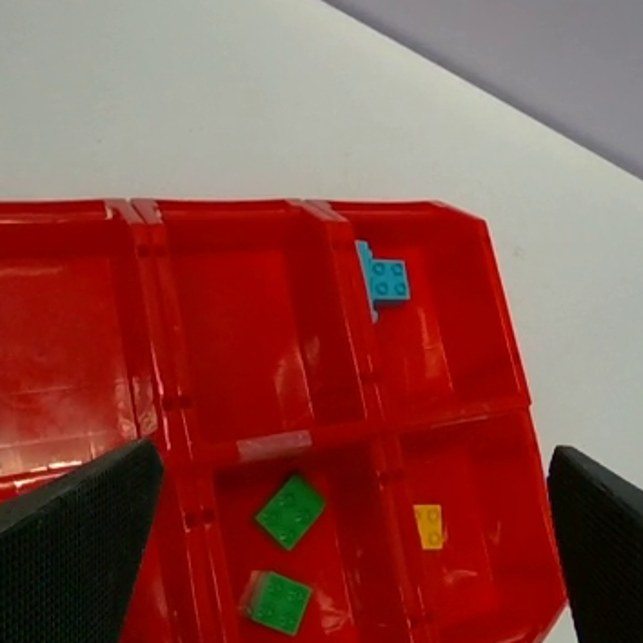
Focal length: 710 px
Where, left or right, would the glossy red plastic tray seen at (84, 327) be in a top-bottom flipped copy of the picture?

left

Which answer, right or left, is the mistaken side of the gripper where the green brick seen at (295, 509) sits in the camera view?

right

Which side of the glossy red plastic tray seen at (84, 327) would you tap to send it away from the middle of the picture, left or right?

right

